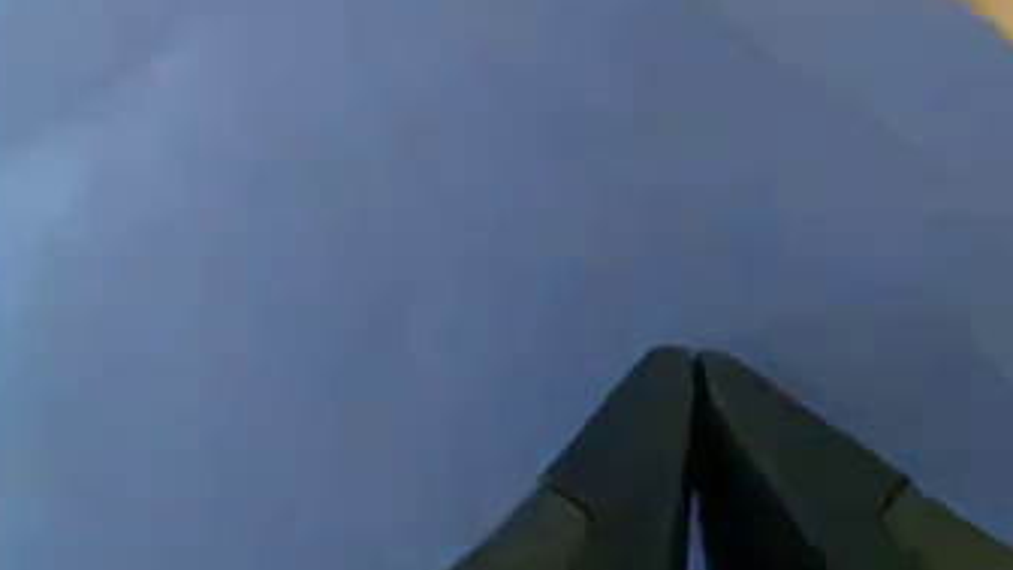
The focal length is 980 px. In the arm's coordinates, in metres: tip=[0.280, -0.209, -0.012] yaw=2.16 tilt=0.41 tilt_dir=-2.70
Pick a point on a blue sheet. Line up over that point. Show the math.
Blue sheet: at (233, 101)
Spot straight below the gripper: (682, 398)
Gap right in the picture ~ -0.048 m
Gap up in the picture ~ 0.032 m
Picture right, in the arm's axes = (cos(yaw), sin(yaw)) = (cos(2.16), sin(2.16)) = (-0.556, 0.831)
Picture up, in the arm's axes = (-sin(yaw), cos(yaw)) = (-0.831, -0.556)
Move = gap right * picture right + gap up * picture up = -0.048 * (-0.556, 0.831) + 0.032 * (-0.831, -0.556) = (0.000, -0.058) m
Target = tip + move = (0.280, -0.209) + (0.000, -0.058) = (0.280, -0.267) m
Length of the move = sqrt(0.000**2 + (-0.058)**2) = 0.058 m
Already lined up (within 0.02 m)? 0.058 >= 0.02, so no
